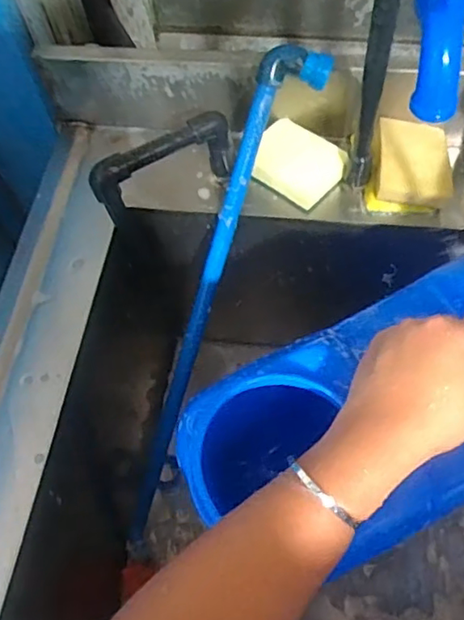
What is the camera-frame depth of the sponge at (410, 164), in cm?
61.9
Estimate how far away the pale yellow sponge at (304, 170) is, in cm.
64.1
